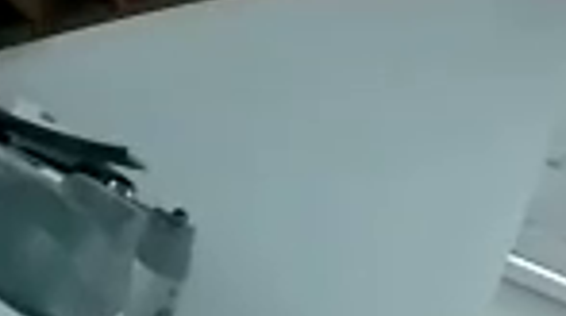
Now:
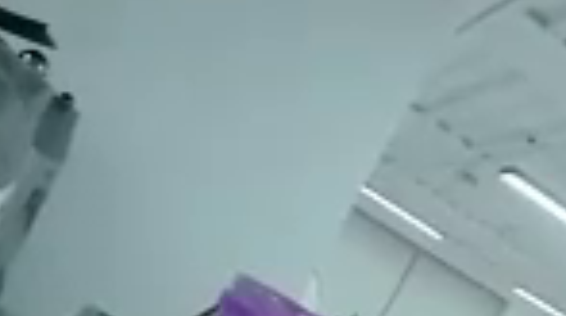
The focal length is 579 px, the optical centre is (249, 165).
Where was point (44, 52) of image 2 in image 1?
[130, 175]
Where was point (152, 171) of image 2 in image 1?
[279, 275]
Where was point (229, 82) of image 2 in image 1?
[346, 172]
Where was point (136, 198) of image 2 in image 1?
[267, 305]
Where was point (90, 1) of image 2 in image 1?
[194, 112]
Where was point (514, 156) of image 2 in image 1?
out of view
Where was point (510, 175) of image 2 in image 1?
out of view
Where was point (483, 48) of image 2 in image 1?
out of view
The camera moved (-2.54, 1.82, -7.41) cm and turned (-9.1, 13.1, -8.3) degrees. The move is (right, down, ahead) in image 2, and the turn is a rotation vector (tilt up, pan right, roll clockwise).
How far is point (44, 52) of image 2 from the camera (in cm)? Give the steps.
In image 1: (130, 175)
Lens distortion: too large to triangulate
Depth by eye ≈ 69.2 cm
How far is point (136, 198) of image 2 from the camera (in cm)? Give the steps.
In image 1: (267, 305)
Lens distortion: small
With the camera's turn undone = (267, 305) rotated by (9.1, -13.1, 8.3) degrees = (121, 204)
Parallax in x = 121 - 136 = -15 px
Pixels from centre = 121 - 249 = -128 px
Depth = (focal length * move right - pixels from centre * move ahead) / parallax = (579 * (-2.54) - (-128) * (-7.41)) / (-15) = (-1470.66 - 948.48) / (-15) = -2419.14 / (-15) = 161.3 cm
